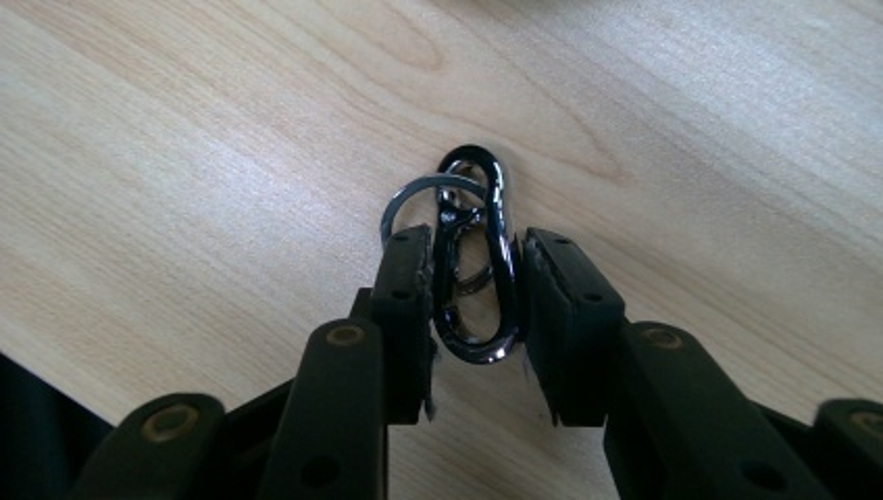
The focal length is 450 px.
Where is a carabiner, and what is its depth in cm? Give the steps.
Pixel: (482, 353)
Edge pixels: (476, 146), (476, 363)
Span in pixels = 363 - 146 = 217 px
True span: about 4.7 cm
Distance = focal length * true span / span in pixels = 450 * 4.7 / 217 = 9.7 cm
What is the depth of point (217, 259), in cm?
11.9
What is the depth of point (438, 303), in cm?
9.2
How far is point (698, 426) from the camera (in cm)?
5.2
